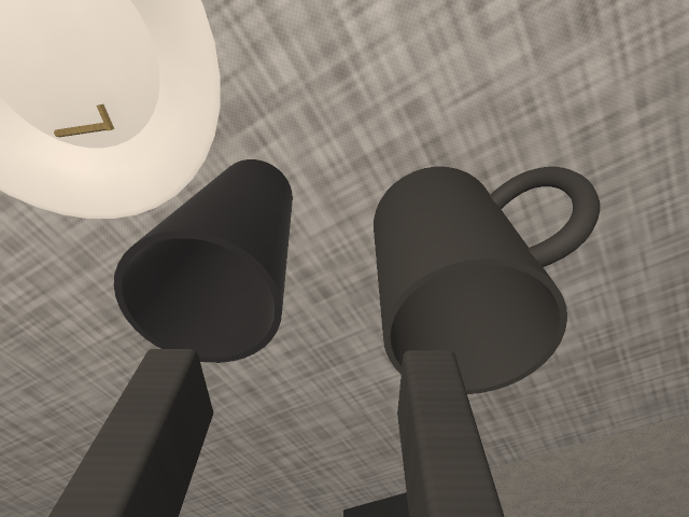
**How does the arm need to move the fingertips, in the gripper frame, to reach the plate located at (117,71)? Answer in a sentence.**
From the current fingertip position, the plate is reached by moving 4.4 inches to the left, 1.7 inches up and 6.6 inches forward.

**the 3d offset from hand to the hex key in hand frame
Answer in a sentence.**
For the tool tip to get to the hex key, move it 5.3 inches to the left, 0.5 inches up and 6.5 inches forward.

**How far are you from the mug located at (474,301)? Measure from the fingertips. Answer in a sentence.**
The gap from the gripper tips to the mug located at (474,301) is around 6.8 inches.

